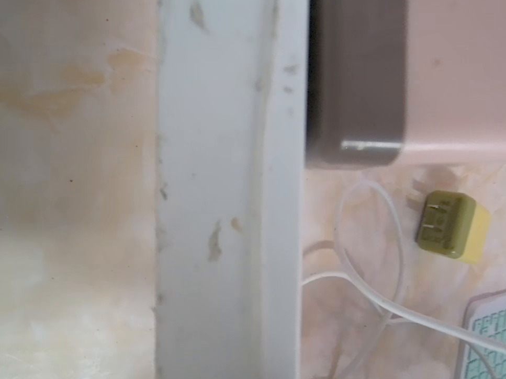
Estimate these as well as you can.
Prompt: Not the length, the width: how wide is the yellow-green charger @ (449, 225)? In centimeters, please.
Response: Somewhere near 5 centimeters.

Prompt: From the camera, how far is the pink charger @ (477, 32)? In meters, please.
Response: It's roughly 0.06 meters from the lens.

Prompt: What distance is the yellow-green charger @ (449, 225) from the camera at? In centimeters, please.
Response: The yellow-green charger @ (449, 225) sits about 24 centimeters away.

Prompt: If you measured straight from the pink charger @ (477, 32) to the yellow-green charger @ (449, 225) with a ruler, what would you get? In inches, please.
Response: That's roughly 8 inches.

